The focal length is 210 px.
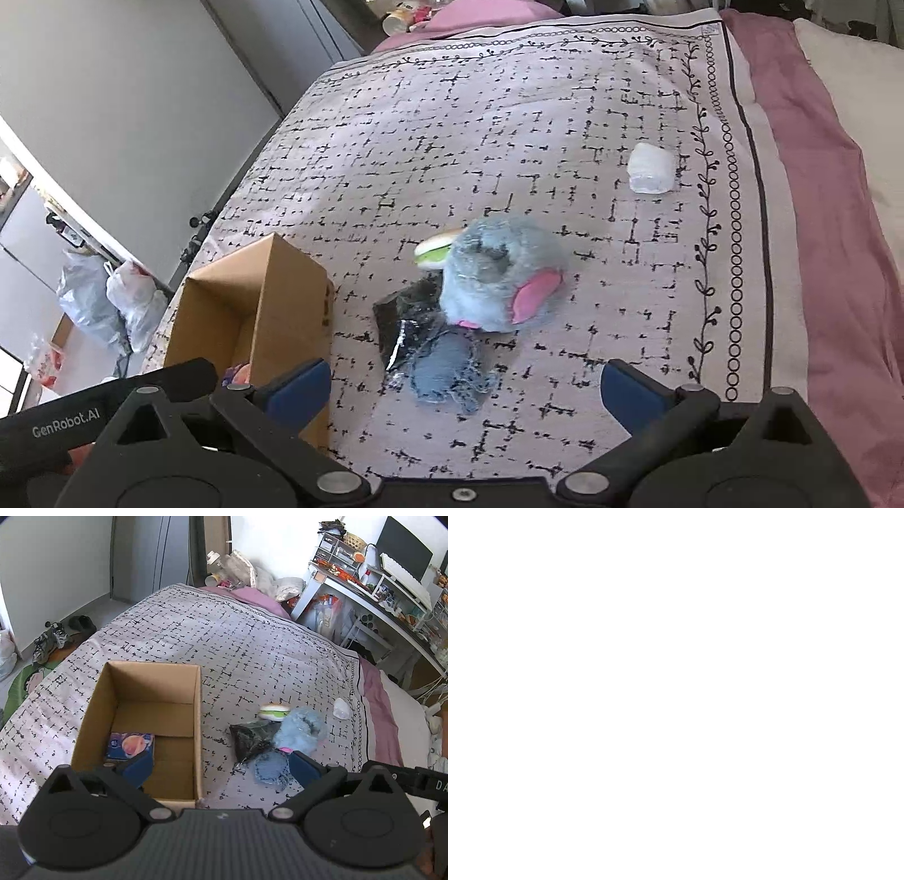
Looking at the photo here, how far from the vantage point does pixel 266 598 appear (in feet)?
2.489

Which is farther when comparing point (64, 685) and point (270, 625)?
point (270, 625)

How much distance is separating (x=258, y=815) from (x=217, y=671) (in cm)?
39.3

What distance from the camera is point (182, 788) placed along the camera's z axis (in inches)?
10.93

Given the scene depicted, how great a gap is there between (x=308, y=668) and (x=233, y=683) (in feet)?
0.758

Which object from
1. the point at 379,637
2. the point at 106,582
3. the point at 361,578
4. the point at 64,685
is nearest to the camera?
the point at 64,685

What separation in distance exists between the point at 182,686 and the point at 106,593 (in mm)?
1602

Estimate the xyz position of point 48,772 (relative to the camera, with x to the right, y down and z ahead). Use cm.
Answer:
(-27.8, 11.2, 23.4)

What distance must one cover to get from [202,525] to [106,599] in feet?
3.728

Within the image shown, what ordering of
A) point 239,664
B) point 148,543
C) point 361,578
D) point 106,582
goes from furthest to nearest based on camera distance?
point 106,582
point 148,543
point 361,578
point 239,664

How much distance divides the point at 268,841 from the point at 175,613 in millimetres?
607

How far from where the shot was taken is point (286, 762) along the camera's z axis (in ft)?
1.028

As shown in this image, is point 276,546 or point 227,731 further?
point 276,546

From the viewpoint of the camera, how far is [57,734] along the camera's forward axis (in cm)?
27.5

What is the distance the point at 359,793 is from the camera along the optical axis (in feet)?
0.203

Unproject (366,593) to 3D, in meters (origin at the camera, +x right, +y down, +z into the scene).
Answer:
(0.626, -0.476, 0.645)

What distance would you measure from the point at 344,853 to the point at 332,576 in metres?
0.788

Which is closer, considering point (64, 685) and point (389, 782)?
point (389, 782)

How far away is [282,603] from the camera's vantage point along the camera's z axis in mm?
864

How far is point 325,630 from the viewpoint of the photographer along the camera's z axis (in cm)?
93.5

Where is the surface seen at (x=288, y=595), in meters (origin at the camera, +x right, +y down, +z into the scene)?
(0.289, -0.469, 0.790)

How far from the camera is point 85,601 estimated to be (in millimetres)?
1182

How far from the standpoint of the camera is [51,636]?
90.8 cm
